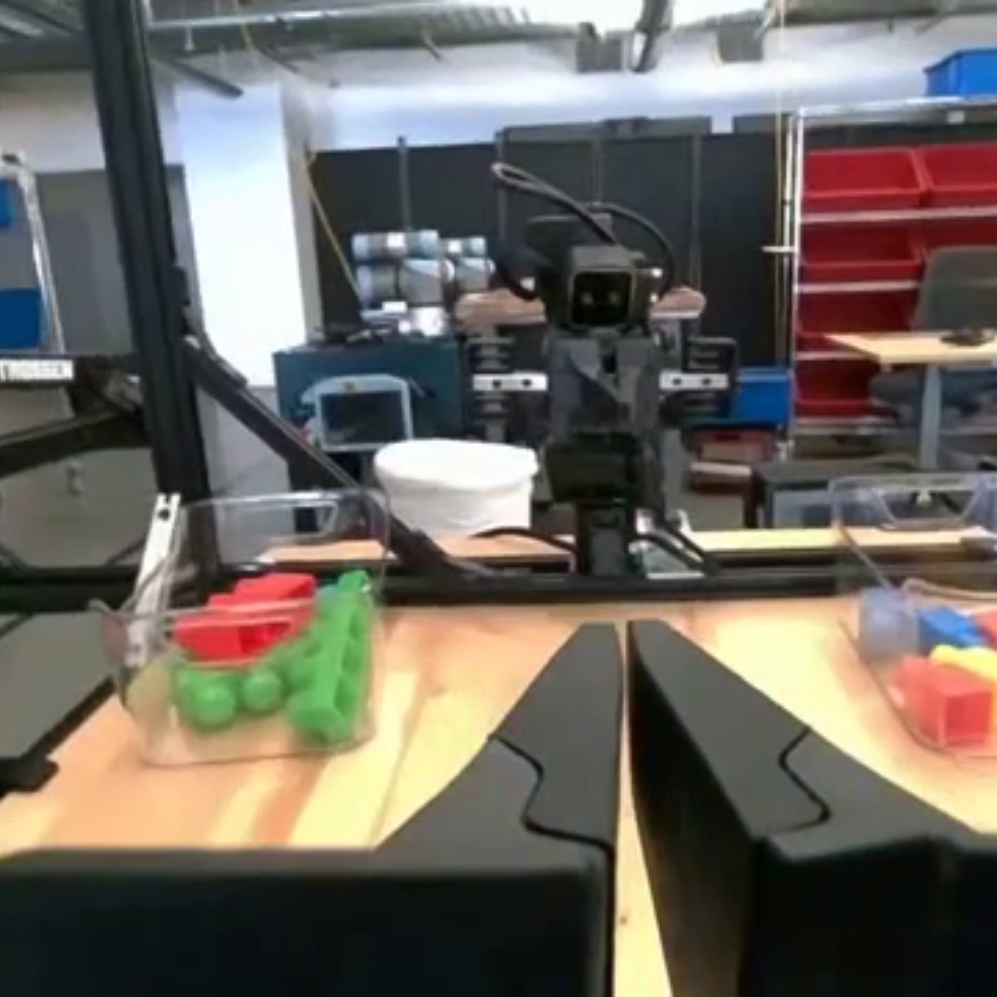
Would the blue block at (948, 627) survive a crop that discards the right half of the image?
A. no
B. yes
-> A.
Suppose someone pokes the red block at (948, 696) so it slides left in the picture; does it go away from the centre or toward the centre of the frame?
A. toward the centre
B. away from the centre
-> A.
